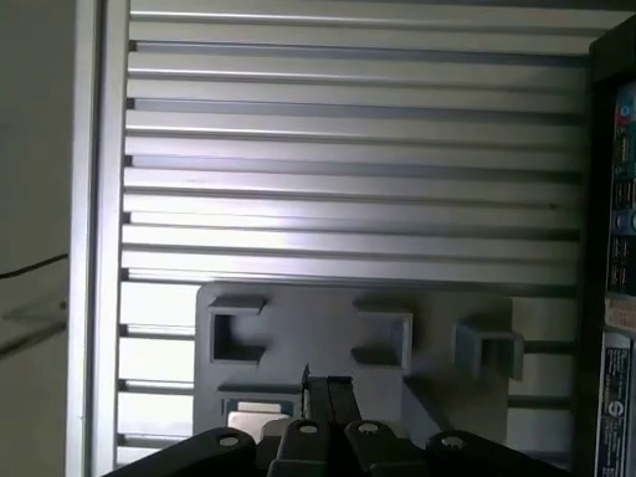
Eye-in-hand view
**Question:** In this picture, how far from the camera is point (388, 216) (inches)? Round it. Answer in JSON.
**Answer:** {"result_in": 14}

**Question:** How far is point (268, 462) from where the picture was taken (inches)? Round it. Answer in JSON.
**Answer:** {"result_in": 4}

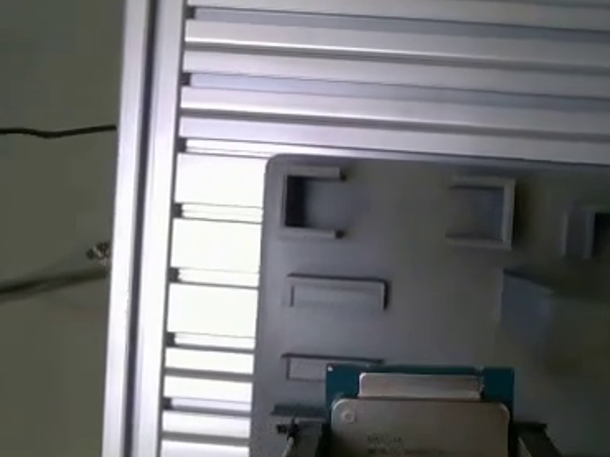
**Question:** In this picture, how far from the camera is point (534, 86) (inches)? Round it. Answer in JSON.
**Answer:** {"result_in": 15}

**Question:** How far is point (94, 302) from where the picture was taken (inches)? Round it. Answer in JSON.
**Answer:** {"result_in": 50}

